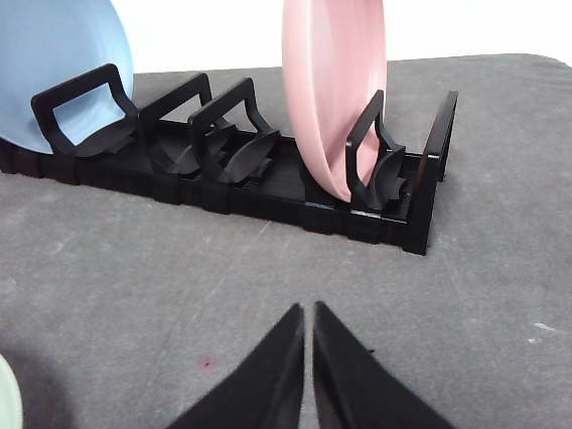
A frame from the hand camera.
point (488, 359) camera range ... 9.6 inches.
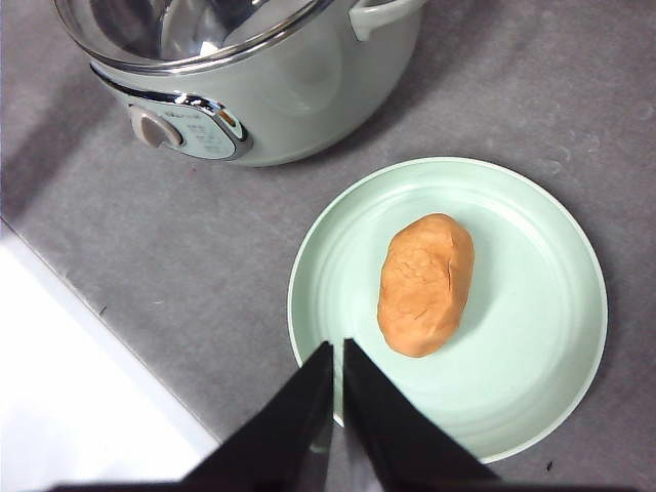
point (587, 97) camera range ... 13.4 inches.
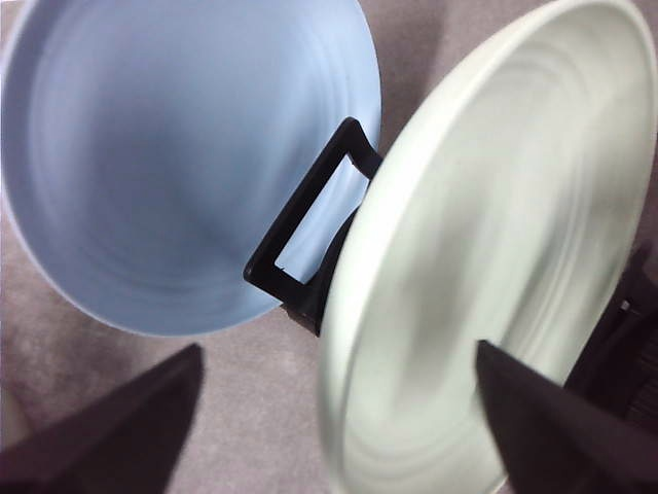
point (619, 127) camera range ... 7.6 inches.
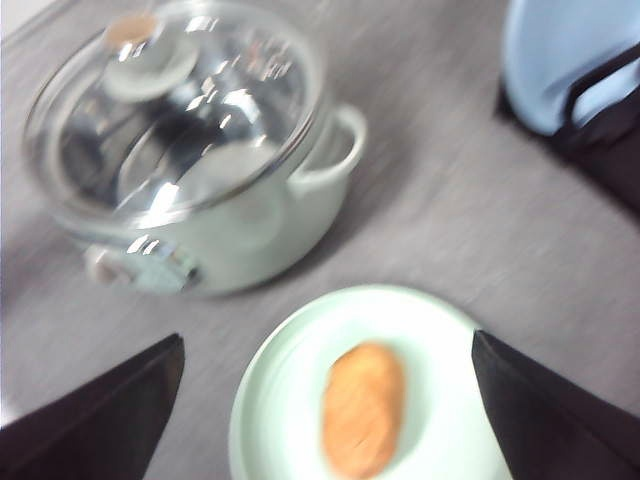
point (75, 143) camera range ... 15.0 inches.
